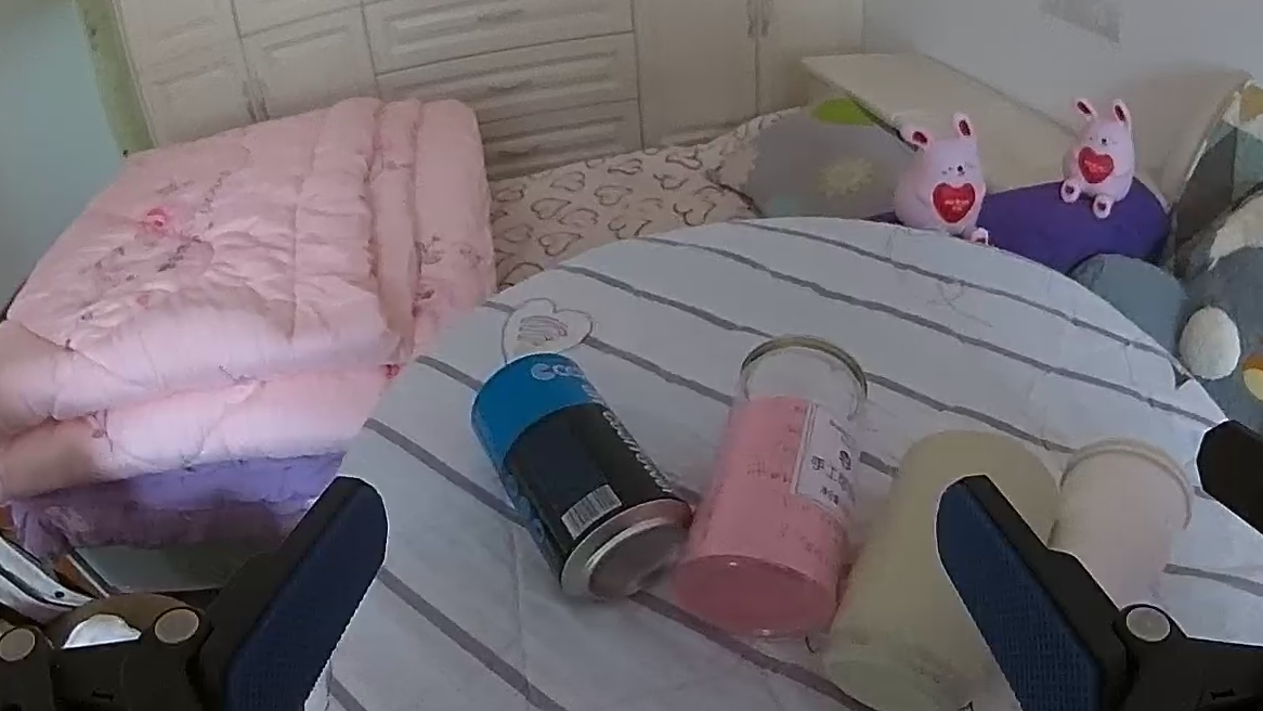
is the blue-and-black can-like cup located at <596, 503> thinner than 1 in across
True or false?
false
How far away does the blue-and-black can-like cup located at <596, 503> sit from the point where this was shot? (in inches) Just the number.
10.0
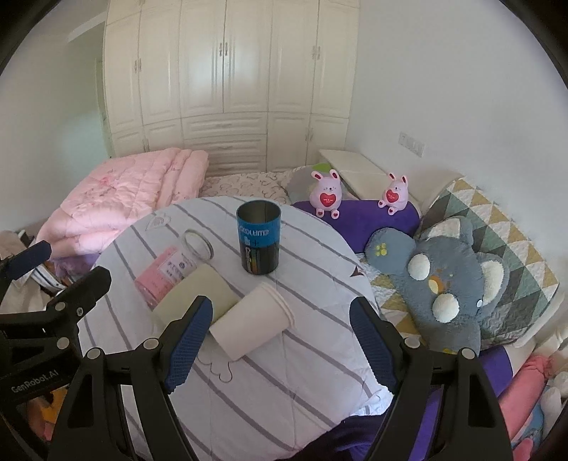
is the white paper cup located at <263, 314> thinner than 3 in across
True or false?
true
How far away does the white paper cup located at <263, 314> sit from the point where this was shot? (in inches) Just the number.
9.6
